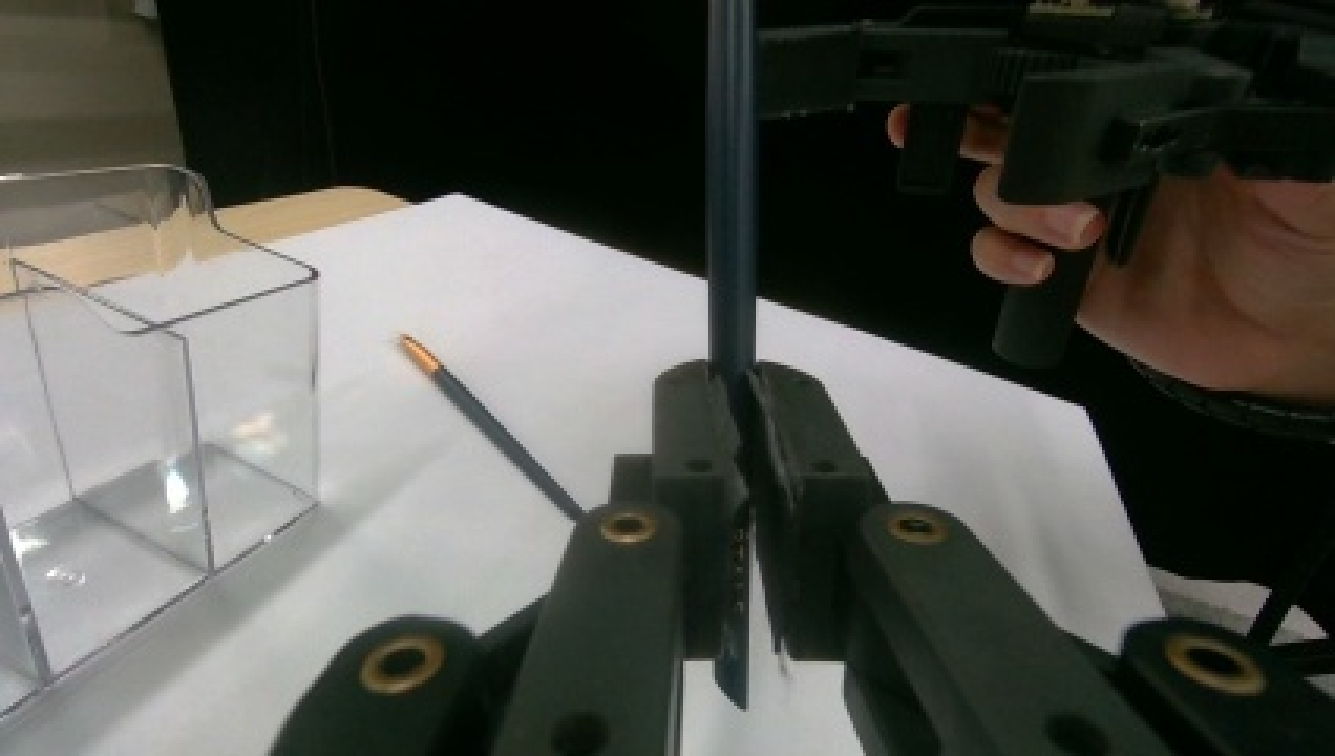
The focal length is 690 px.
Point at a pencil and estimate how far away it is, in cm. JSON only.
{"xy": [420, 354], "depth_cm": 32.0}
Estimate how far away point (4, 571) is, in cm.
14.3
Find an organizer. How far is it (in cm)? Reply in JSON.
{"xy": [159, 455], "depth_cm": 16.6}
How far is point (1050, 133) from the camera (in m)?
0.127
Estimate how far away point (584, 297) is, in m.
0.430
